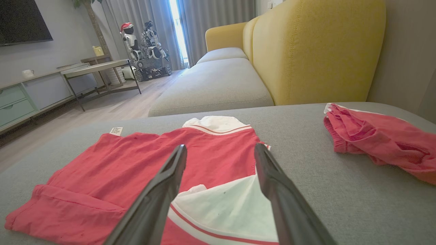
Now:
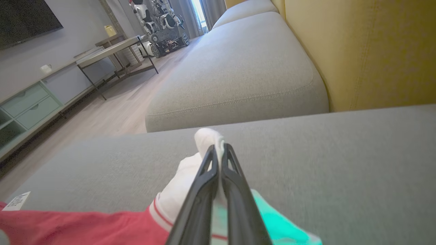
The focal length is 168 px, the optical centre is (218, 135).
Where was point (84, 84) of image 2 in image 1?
[63, 94]
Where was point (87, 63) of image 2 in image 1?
[73, 74]
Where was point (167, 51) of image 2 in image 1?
[150, 77]
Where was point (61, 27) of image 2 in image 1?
[51, 39]
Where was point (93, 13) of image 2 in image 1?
[84, 33]
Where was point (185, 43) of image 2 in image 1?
[168, 73]
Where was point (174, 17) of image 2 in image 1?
[161, 50]
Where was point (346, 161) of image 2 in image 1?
[273, 114]
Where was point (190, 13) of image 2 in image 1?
[175, 49]
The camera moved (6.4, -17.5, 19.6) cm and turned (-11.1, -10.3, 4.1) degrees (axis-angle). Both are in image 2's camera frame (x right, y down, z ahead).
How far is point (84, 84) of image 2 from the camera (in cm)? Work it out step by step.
Same point in image 1: (63, 94)
Lens distortion: too large to triangulate
Depth by eye ≈ 209.1 cm
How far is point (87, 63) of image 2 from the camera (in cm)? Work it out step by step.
Same point in image 1: (73, 74)
Lens distortion: too large to triangulate
Depth by eye ≈ 177.5 cm
